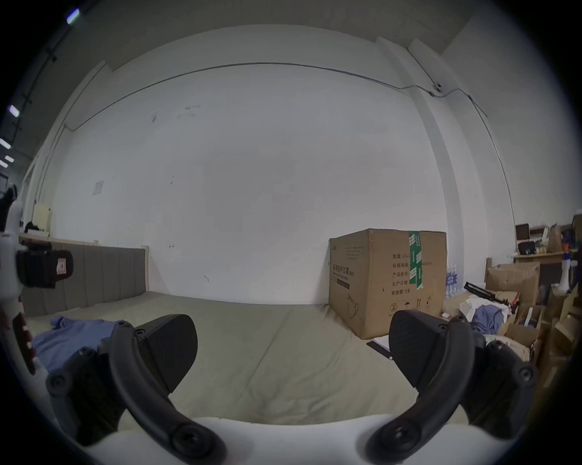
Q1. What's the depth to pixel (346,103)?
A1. Around 151.2 cm

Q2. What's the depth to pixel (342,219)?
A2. Around 133.3 cm

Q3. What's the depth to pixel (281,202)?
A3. Around 130.6 cm

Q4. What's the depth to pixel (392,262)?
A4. Around 67.0 cm

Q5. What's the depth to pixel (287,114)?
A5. Around 141.8 cm

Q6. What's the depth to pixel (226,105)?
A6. Around 138.5 cm

